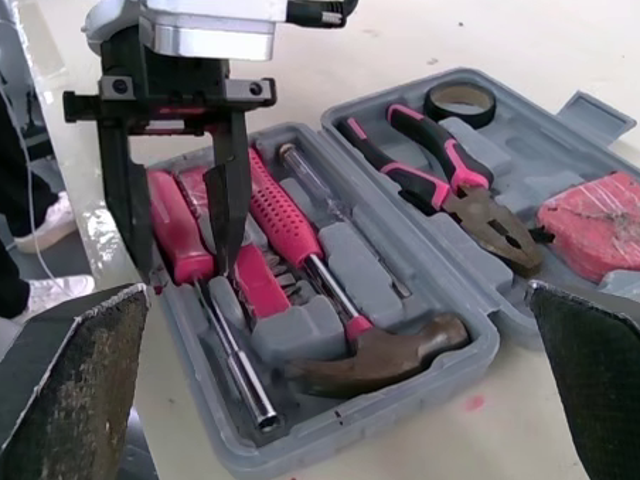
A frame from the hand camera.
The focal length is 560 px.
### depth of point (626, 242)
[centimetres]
about 25.4 centimetres

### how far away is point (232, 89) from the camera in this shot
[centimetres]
about 23.4 centimetres

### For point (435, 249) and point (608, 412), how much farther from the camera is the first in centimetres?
about 17.9 centimetres

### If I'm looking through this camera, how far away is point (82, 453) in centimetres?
about 6.8 centimetres

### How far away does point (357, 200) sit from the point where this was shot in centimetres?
about 28.8 centimetres

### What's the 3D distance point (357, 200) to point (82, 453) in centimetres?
about 23.1 centimetres

